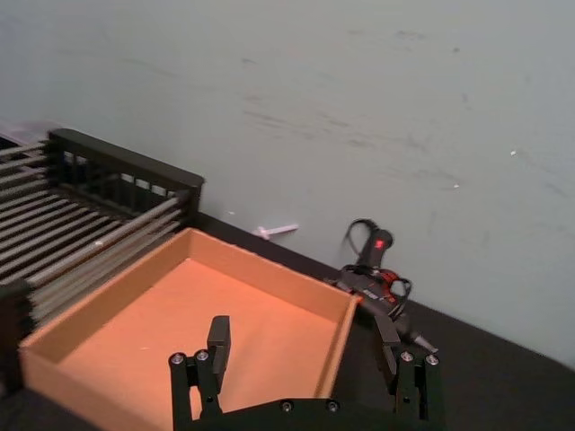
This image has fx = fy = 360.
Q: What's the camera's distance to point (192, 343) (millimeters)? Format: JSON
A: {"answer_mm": 311}
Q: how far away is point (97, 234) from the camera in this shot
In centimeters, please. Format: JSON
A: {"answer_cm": 39.4}
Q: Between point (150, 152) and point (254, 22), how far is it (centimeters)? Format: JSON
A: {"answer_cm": 24.6}
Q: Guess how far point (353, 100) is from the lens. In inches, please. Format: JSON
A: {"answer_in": 15.7}
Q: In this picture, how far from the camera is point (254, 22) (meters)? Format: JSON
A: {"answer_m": 0.410}
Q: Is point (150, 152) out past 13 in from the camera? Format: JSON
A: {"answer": true}
